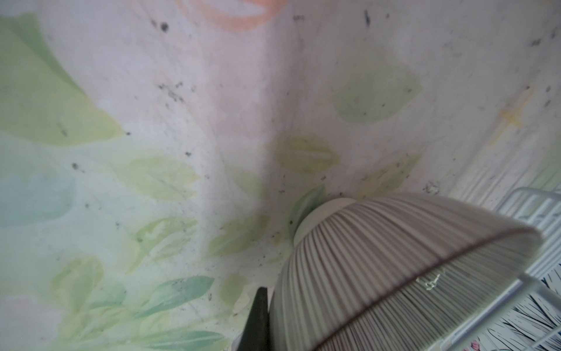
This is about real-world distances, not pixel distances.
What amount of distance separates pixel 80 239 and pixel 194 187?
0.05 meters

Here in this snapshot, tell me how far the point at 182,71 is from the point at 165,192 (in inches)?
1.79

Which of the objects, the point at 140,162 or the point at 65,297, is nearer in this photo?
the point at 140,162

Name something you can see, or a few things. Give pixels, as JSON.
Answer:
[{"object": "ribbed grey bowl", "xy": [410, 258]}]

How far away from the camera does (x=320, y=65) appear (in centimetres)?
7.7

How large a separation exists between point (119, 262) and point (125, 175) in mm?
46

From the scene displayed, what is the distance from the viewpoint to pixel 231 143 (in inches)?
3.23

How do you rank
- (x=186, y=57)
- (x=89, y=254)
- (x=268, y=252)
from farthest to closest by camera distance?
1. (x=268, y=252)
2. (x=89, y=254)
3. (x=186, y=57)

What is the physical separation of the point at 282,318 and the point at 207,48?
8.7 cm

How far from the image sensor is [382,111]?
95 millimetres

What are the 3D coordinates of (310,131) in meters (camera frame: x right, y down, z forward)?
(0.016, -0.023, 0.089)

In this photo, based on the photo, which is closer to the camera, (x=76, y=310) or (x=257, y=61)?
(x=257, y=61)

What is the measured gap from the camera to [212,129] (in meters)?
0.08

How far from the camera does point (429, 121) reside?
106 mm

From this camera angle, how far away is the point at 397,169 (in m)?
0.12

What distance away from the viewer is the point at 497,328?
435 millimetres

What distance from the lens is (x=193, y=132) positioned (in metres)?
0.08

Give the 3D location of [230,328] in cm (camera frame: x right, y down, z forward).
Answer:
(-3.3, 10.1, 14.9)
